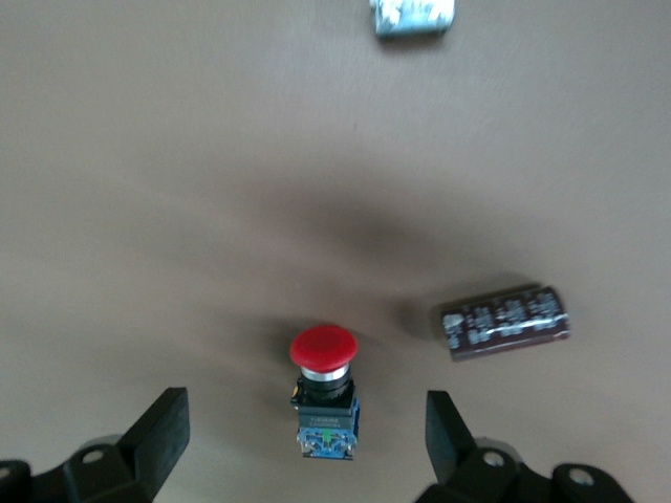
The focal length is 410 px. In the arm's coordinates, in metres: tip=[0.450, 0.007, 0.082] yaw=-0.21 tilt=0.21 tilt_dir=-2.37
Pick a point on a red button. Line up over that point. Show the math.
Red button: at (324, 362)
Spot straight below the gripper: (335, 309)
Error right in the image ≈ -0.002 m
Error up in the image ≈ -0.018 m
Image right, in the arm's axes = (cos(yaw), sin(yaw)) = (cos(-0.21), sin(-0.21)) = (0.978, -0.208)
Image up, in the arm's axes = (-sin(yaw), cos(yaw)) = (0.208, 0.978)
Move = error right × image right + error up × image up = -0.002 × (0.978, -0.208) + (-0.018) × (0.208, 0.978) = (-0.006, -0.017) m
New position = tip + move = (0.450, 0.007) + (-0.006, -0.017) = (0.444, -0.010) m
Distance to move = √((-0.006)² + (-0.017)²) = 0.018 m
Already lined up (within 0.02 m)? 0.018 < 0.02, so yes
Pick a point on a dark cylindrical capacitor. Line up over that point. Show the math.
Dark cylindrical capacitor: at (505, 320)
Spot straight below the gripper: (335, 309)
Error right in the image ≈ 0.093 m
Error up in the image ≈ 0.008 m (measured in the arm's xy plane; from this camera angle, the point appears below the landing spot)
Image right, in the arm's axes = (cos(yaw), sin(yaw)) = (cos(-0.21), sin(-0.21)) = (0.978, -0.208)
Image up, in the arm's axes = (-sin(yaw), cos(yaw)) = (0.208, 0.978)
Move = error right × image right + error up × image up = 0.093 × (0.978, -0.208) + 0.008 × (0.208, 0.978) = (0.093, -0.012) m
New position = tip + move = (0.450, 0.007) + (0.093, -0.012) = (0.543, -0.005) m
Distance to move = √(0.093² + (-0.012)²) = 0.094 m
Already lined up (within 0.02 m)? 0.094 ≥ 0.02, so no
